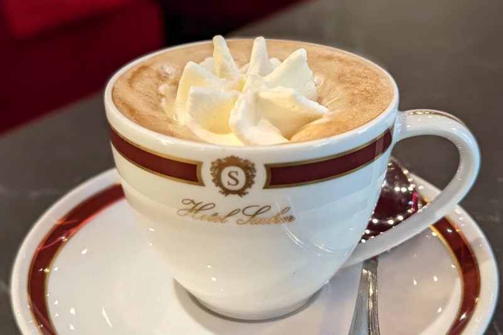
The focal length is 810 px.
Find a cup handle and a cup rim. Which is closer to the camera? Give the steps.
Cup handle: pixel (450, 191), depth: about 27.0 cm
Cup rim: pixel (244, 148), depth: about 22.3 cm
Compare the depths: 22.3 < 27.0
Closer to the camera: cup rim
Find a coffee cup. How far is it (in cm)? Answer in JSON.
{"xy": [273, 203], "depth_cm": 23.1}
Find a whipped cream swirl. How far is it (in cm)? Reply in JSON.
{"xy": [247, 97], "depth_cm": 25.2}
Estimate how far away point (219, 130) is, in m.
0.256
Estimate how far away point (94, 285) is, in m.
0.274
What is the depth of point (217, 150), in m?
0.224
